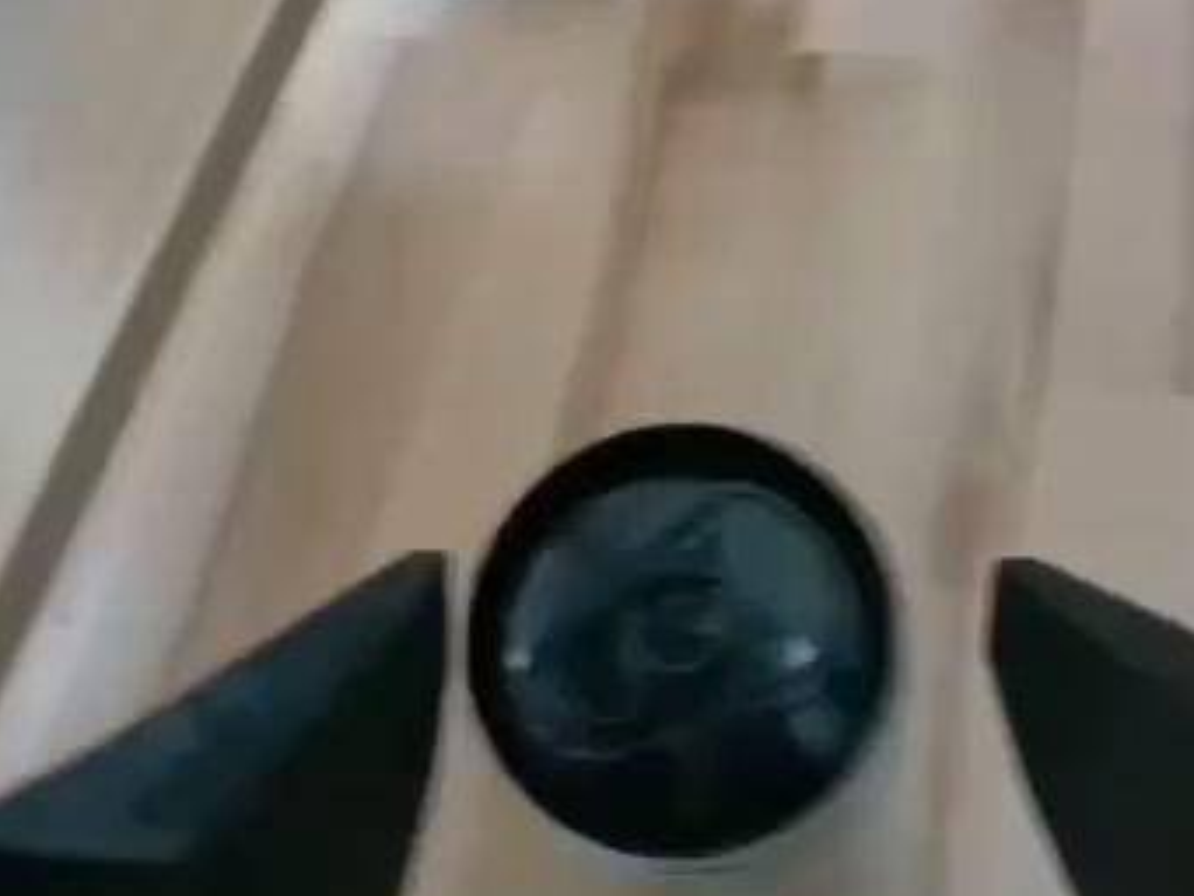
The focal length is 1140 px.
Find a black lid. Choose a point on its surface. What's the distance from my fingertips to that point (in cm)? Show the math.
Where the fingertips would meet: pixel (724, 604), depth ≈ 11.0 cm
Black lid: pixel (684, 586), depth ≈ 14.2 cm
Ahead = object depth − fingertip depth = 14.2 − 11.0 = 3.2 cm
Right of the fingertips ≈ -0.2 cm
Down from the fingertips ≈ 0.3 cm
Total distance = √(ahead² + right² + down²) = √(3.2² + (-0.2)² + 0.3²) = 3.2 cm
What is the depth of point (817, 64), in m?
0.37
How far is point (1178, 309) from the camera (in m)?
0.31
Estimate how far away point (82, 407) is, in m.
0.18
